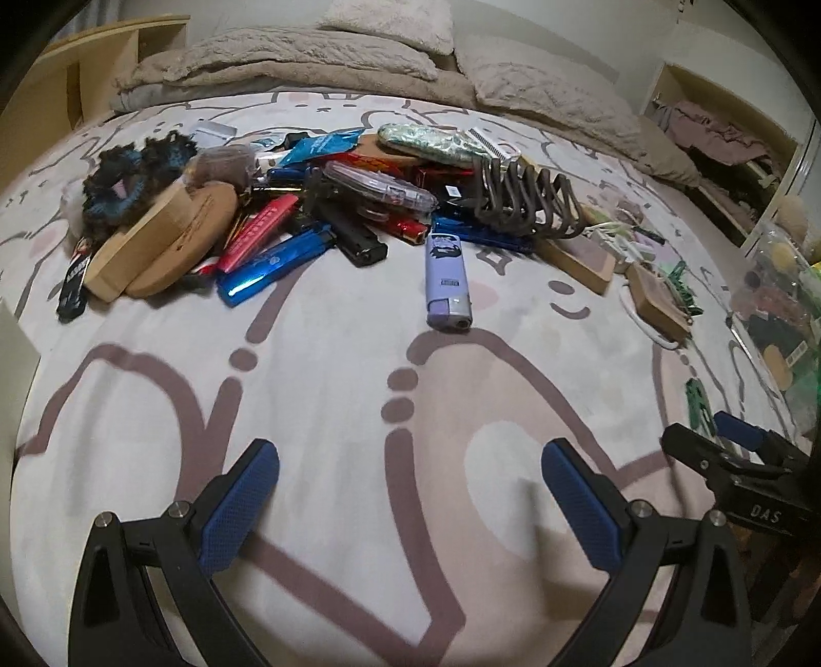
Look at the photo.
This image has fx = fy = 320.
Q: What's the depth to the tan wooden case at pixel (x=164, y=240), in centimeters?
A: 13.7 centimeters.
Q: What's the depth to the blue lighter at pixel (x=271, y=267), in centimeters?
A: 16.1 centimeters.
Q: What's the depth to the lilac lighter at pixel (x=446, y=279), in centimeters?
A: 17.2 centimeters.
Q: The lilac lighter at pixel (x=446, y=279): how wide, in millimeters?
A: Approximately 24 millimeters.
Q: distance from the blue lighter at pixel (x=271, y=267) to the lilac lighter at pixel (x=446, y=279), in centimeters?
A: Best guess: 9.9 centimeters.
